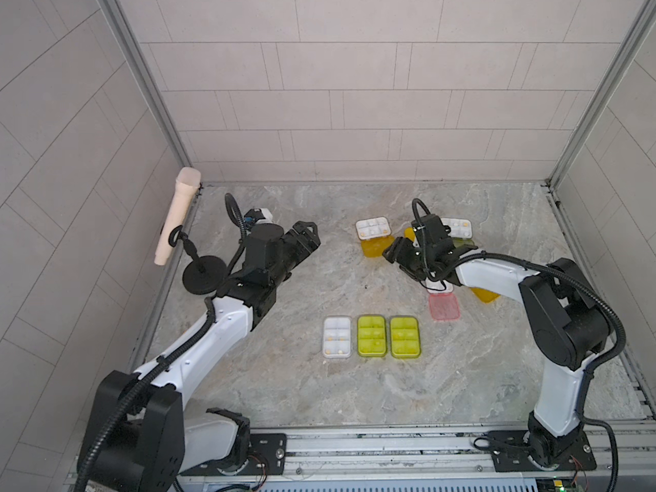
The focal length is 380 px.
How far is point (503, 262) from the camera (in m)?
0.625
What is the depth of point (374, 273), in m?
1.015
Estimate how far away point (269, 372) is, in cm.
84.6
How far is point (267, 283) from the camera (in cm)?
64.3
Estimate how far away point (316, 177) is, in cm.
125.6
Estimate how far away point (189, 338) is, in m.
0.495
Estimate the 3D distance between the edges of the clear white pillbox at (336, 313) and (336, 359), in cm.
10.5
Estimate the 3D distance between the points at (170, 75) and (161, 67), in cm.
2.6
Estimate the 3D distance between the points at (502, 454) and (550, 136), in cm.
85.2
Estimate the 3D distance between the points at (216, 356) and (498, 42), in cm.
91.2
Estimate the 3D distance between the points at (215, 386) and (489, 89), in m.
0.994
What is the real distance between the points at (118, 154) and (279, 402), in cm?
66.8
